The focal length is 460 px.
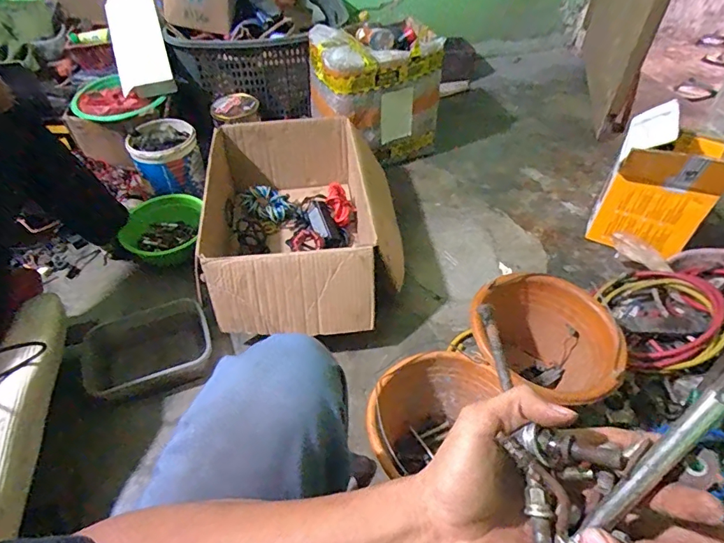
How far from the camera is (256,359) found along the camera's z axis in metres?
0.366

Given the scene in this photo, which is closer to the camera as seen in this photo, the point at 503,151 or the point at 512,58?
the point at 503,151

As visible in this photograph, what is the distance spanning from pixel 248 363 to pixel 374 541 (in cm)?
16.0

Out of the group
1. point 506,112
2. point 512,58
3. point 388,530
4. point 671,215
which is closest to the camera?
point 388,530

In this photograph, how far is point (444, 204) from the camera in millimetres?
1299

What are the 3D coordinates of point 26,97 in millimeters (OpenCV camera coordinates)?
(-982, -510, 1273)

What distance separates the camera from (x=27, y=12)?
123.7 cm

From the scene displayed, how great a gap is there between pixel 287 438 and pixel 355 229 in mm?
870

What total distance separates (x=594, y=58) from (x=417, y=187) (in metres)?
0.868

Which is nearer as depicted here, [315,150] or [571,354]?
[571,354]

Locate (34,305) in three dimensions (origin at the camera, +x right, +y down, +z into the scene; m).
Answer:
(-0.582, 0.060, 0.773)

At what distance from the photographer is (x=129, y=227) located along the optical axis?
3.666 feet

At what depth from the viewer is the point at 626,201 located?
3.494ft

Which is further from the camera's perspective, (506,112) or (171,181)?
(506,112)

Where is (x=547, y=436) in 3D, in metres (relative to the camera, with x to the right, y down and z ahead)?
(0.109, 0.098, 0.279)

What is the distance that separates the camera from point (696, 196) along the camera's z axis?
97.9 cm

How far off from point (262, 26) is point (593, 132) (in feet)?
3.535

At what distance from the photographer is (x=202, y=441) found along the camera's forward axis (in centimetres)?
35.0

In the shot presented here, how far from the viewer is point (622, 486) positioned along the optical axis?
25.7cm

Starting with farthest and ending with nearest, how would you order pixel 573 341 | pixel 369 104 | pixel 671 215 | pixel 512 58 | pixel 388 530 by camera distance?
pixel 512 58, pixel 369 104, pixel 671 215, pixel 573 341, pixel 388 530

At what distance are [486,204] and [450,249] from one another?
237 mm

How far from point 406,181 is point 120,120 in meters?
0.835

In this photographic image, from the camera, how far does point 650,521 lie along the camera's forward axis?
0.279 m
